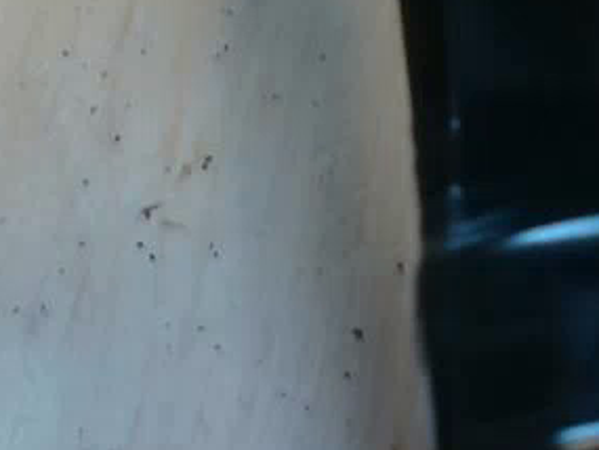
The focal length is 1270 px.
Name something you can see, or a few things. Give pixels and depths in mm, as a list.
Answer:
- handle (564, 95): 112 mm

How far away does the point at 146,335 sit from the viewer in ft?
0.76

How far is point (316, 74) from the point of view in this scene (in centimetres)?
24.6

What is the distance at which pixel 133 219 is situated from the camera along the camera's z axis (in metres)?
0.24

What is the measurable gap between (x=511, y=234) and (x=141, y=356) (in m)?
0.14

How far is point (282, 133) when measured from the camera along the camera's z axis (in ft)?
0.80

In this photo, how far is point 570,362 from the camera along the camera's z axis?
9.9 centimetres

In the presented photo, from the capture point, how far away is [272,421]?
0.738 ft

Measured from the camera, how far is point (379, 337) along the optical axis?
0.23m

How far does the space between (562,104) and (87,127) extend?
14.9 cm

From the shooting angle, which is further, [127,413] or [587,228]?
[127,413]

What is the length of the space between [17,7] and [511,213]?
0.559 feet

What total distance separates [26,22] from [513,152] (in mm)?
164

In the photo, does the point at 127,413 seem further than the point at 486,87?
Yes

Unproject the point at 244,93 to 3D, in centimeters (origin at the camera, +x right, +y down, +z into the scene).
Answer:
(-1.0, -2.5, 24.6)

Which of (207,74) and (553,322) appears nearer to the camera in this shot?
(553,322)

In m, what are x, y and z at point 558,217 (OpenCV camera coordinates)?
(0.022, -0.001, 0.105)

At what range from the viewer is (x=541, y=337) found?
101mm
